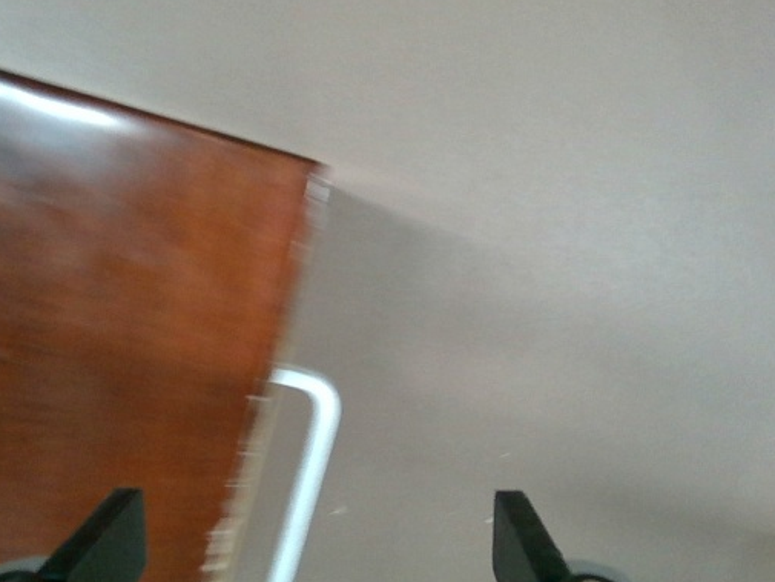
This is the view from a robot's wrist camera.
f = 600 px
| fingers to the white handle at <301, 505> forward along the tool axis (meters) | 0.28 |
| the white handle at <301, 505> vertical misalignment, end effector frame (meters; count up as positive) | -0.12 |
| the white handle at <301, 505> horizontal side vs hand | left |
